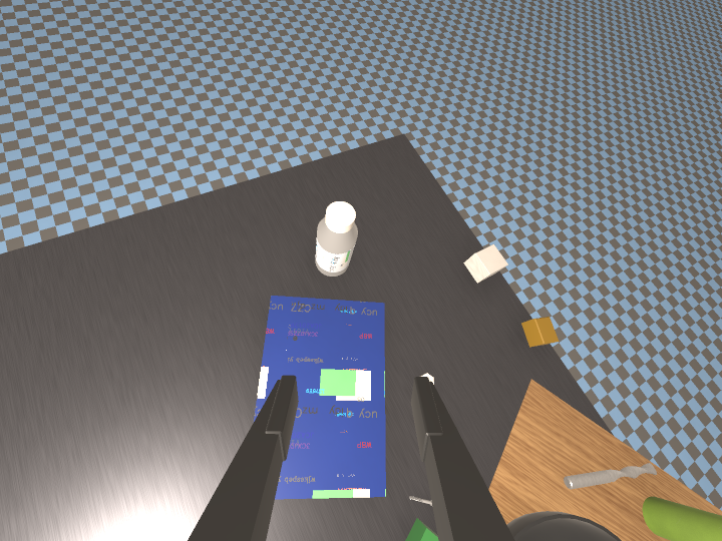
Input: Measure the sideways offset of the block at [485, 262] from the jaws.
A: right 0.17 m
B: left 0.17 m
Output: A
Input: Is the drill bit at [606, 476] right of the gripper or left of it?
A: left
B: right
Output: B
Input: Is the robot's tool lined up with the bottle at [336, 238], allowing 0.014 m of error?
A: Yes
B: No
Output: B
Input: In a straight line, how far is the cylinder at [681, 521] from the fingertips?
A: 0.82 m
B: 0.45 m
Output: B
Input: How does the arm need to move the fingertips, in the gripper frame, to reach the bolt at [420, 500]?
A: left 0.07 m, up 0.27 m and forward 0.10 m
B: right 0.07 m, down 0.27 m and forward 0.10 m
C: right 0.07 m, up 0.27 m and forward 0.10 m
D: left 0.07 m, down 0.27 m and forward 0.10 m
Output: B
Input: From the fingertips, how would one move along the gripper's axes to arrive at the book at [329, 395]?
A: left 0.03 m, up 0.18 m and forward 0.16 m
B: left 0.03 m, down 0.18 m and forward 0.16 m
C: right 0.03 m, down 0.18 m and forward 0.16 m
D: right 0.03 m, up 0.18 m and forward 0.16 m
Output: B
